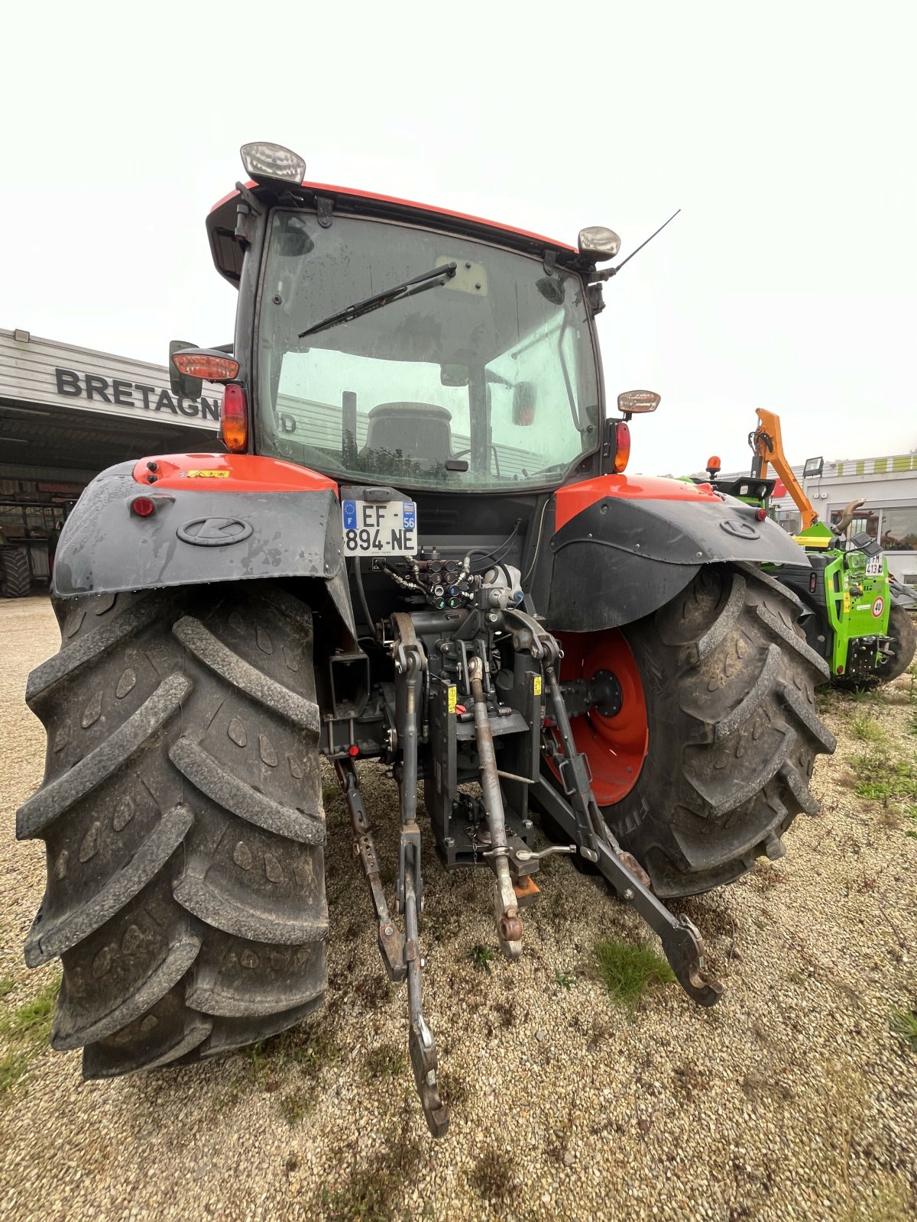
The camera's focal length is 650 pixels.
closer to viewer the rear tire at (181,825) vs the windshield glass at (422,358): the rear tire
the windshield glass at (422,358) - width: 1.5 metres
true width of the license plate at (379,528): 0.3 metres
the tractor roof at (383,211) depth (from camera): 2.7 metres
